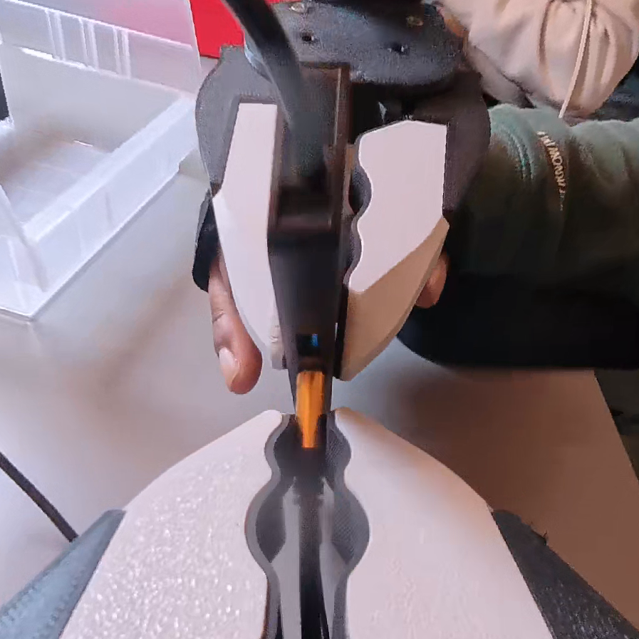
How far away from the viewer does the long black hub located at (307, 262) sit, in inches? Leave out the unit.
4.2

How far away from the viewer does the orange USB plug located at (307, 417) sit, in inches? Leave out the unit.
5.1

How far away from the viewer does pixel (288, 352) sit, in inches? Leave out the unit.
5.1

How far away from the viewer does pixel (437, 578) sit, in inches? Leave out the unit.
3.0

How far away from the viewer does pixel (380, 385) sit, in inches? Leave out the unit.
12.1

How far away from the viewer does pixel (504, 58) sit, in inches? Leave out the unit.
35.2

